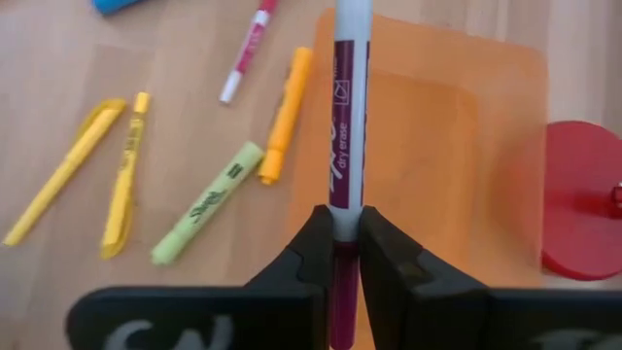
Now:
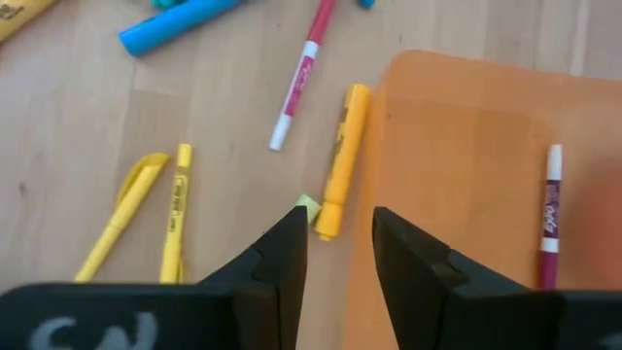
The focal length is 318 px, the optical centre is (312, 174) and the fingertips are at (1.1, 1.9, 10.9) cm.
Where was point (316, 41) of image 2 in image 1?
[267, 10]
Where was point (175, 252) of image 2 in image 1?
[125, 188]
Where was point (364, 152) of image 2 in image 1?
[306, 105]
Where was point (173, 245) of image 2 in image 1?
[124, 181]
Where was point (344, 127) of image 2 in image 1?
[288, 84]
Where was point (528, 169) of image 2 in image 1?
[457, 133]
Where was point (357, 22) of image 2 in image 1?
out of view
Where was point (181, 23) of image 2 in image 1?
out of view
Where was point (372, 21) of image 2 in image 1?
out of view
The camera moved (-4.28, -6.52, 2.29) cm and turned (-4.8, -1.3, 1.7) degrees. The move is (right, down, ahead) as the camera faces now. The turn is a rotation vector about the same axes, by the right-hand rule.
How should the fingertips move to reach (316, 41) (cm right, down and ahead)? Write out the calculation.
In image 1: (267, 10)
Lens distortion: small
Corrected for the turn = (267, 10) rotated by (4.8, 1.3, -1.7) degrees = (267, -23)
Parallax in y = -23 - 41 = -64 px
Pixels from centre = -23 - 174 = -197 px
Depth = (focal length * move down - pixels from centre * move ahead) / parallax = (318 * (-6.52) - (-197) * 2.29) / (-64) = (-2073.36 - (-451.13)) / (-64) = -1622.23 / (-64) = 25.3 cm
Right of the camera = (x - centre x) * depth / focal length = (316 - 312) * 25.3 / 318 = 0.3 cm
Down from the camera = (y - centre y) * depth / focal length = (41 - 174) * 25.3 / 318 = -10.6 cm
Offset = (right, down, depth) - fingertips = (0.3, -10.6, 25.3) - (1.1, 1.9, 10.9) = (-0.8, -12.5, 14.4) cm
Would the fingertips close on that exact spot? no
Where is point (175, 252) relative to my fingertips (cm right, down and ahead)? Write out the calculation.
In image 1: (125, 188)
Lens distortion: small
Corrected for the turn = (125, 188) rotated by (4.8, 1.3, -1.7) degrees = (135, 167)
Parallax in y = 167 - 252 = -85 px
Pixels from centre = 167 - 174 = -7 px
Depth = (focal length * move down - pixels from centre * move ahead) / parallax = (318 * (-6.52) - (-7) * 2.29) / (-85) = (-2073.36 - (-16.03)) / (-85) = -2057.33 / (-85) = 24.2 cm
Right of the camera = (x - centre x) * depth / focal length = (175 - 312) * 24.2 / 318 = -10.4 cm
Down from the camera = (y - centre y) * depth / focal length = (252 - 174) * 24.2 / 318 = 5.9 cm
Offset = (right, down, depth) - fingertips = (-10.4, 5.9, 24.2) - (1.1, 1.9, 10.9) = (-11.5, 4.0, 13.3) cm
Would the fingertips close on that exact spot? no
